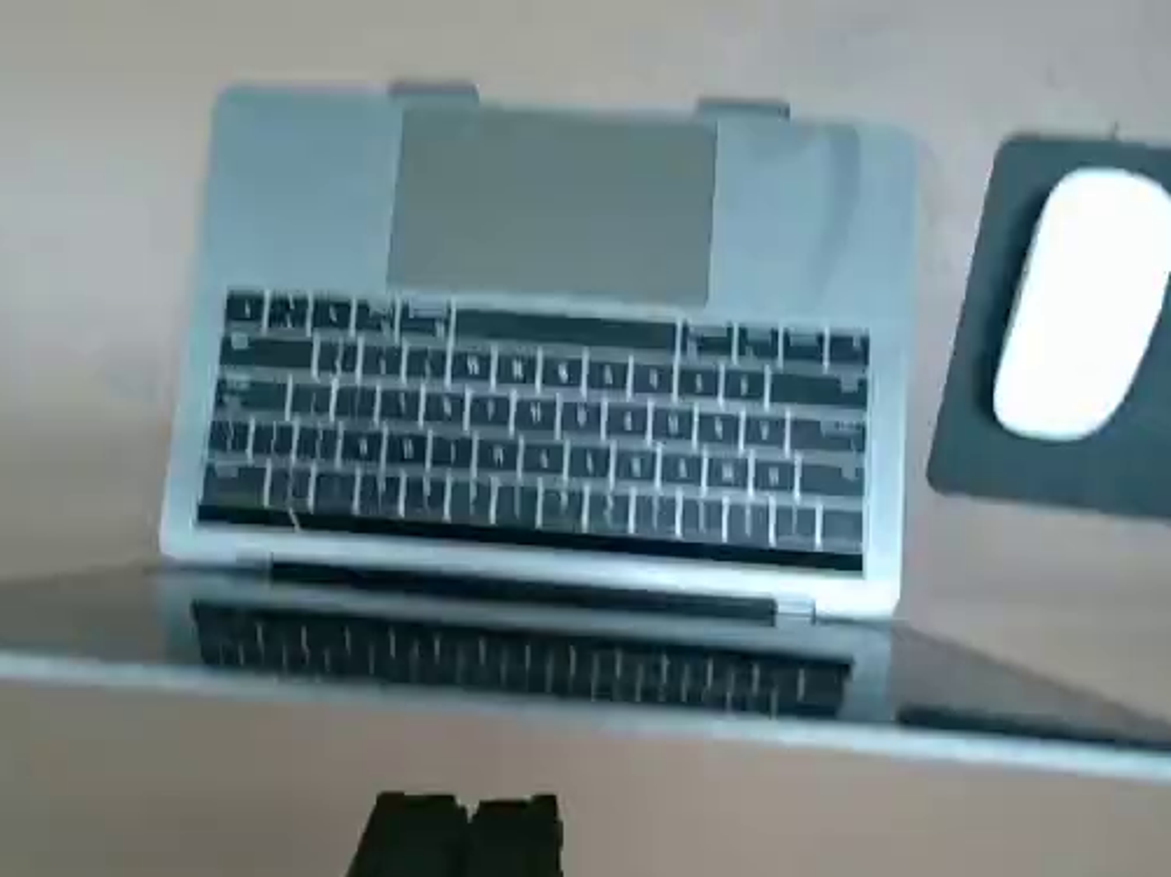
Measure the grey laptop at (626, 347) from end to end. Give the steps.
Real size: about 30.2 cm
Edge pixels: (193, 312), (906, 371)
Apparent size = sqrt((906 - 193)^2 + (371 - 312)^2) = 715 px
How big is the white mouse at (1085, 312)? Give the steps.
Real size: about 11.4 cm
Edge pixels: (1052, 439), (1123, 172)
Apparent size = sqrt((1123 - 1052)^2 + (439 - 172)^2) = 276 px
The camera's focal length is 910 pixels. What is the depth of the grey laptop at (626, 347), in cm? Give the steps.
Distance = focal length * real size / apparent size = 910 * 30.2 / 715 = 38.4 cm
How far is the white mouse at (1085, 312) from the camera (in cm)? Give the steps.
Distance = focal length * real size / apparent size = 910 * 11.4 / 276 = 37.6 cm
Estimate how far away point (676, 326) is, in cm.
37.7
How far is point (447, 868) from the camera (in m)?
0.120
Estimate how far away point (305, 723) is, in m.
0.492
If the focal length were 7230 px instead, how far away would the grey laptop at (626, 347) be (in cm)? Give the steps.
Distance = focal length * real size / apparent size = 7230 * 30.2 / 715 = 305.4 cm
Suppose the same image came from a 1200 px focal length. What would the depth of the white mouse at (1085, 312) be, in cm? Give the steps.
Distance = focal length * real size / apparent size = 1200 * 11.4 / 276 = 49.6 cm
